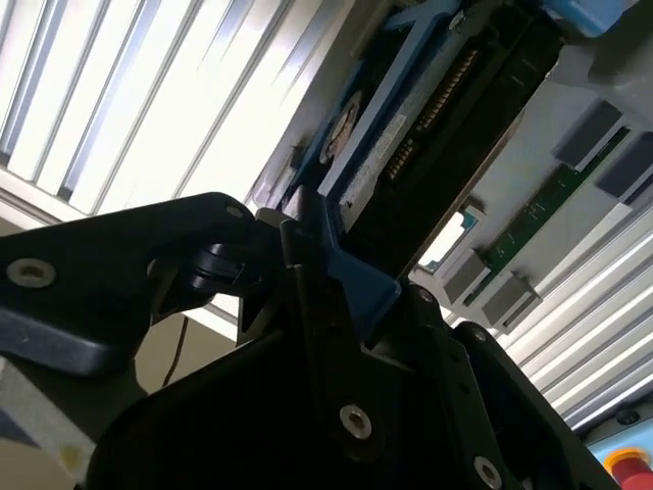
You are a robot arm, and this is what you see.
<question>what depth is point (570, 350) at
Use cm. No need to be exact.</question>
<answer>32 centimetres</answer>
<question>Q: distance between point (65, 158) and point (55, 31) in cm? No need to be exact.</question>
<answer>7 centimetres</answer>
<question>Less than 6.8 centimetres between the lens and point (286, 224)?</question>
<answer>No</answer>
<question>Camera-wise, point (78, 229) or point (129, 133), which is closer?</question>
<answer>Point (78, 229)</answer>
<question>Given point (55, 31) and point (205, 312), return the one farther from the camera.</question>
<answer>Point (205, 312)</answer>
